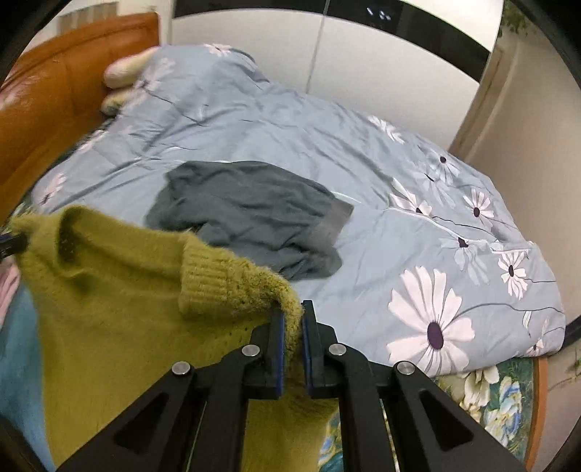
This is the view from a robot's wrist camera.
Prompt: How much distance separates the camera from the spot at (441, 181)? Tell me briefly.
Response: Roughly 63.1 cm from the viewpoint.

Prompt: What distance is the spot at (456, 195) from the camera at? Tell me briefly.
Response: It's roughly 60.3 cm from the lens.

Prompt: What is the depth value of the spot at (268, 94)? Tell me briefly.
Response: The camera is 86.8 cm from the spot at (268, 94).

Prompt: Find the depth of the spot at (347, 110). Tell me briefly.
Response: 88.9 cm.

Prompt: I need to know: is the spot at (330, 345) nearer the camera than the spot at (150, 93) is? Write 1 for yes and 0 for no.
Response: 1

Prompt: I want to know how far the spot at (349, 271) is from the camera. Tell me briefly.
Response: It's 35.9 cm away.

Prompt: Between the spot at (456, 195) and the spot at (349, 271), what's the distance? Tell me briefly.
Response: About 58.6 cm, straight-line.

